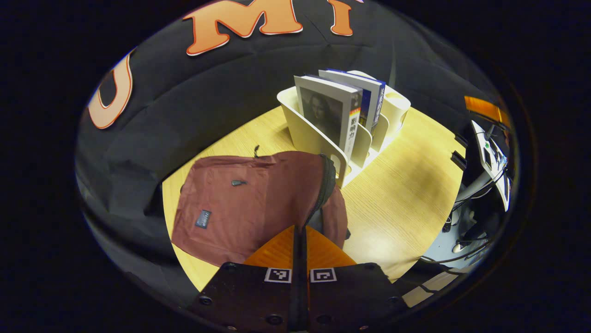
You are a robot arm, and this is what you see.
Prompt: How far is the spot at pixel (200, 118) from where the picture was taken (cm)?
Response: 41.8 cm.

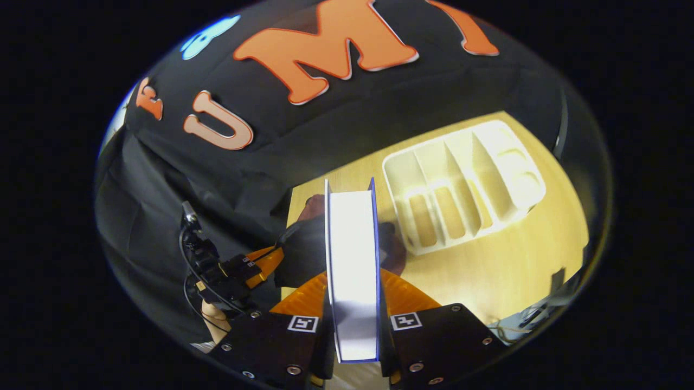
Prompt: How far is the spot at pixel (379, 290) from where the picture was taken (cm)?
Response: 10.3 cm.

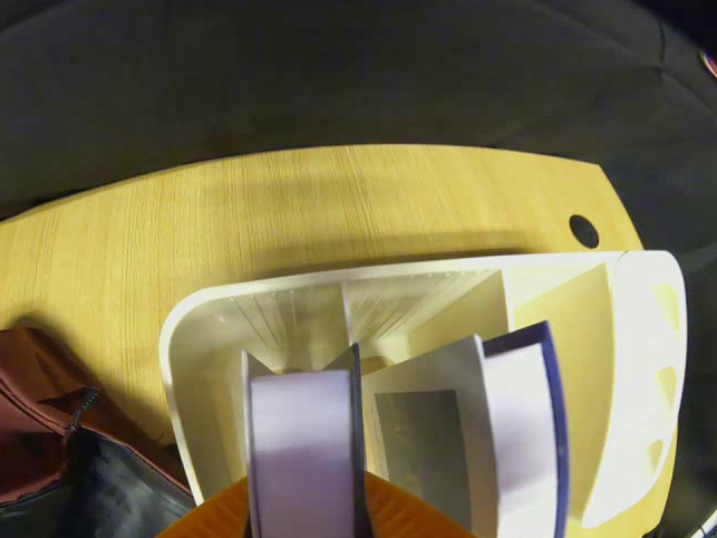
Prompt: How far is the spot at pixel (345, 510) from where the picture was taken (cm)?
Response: 8.7 cm.

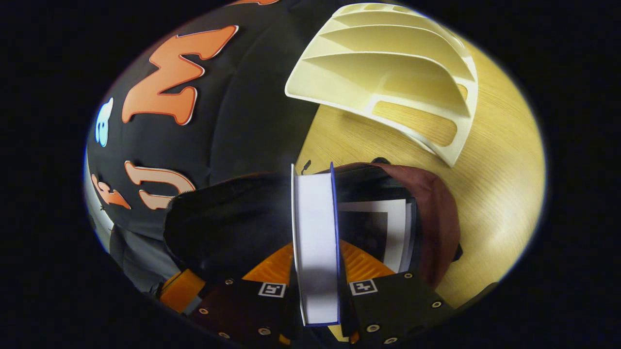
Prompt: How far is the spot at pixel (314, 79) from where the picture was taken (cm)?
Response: 22.0 cm.

